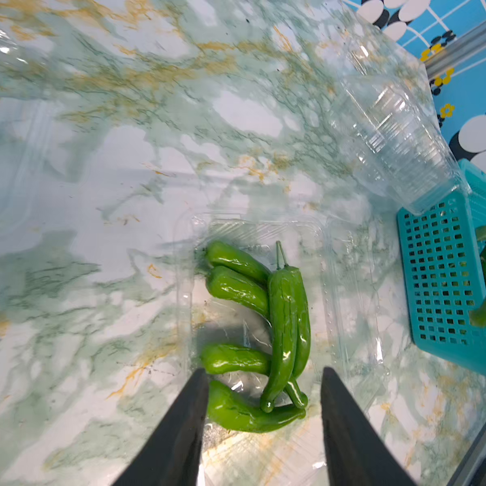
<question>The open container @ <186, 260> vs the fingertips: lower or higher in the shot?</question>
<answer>higher</answer>
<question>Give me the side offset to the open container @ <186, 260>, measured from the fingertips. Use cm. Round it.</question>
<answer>6cm left</answer>
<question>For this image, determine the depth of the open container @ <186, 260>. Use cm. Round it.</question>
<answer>22cm</answer>
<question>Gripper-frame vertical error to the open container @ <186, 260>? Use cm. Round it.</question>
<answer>3cm down</answer>
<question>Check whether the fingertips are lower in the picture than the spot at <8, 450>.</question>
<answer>no</answer>
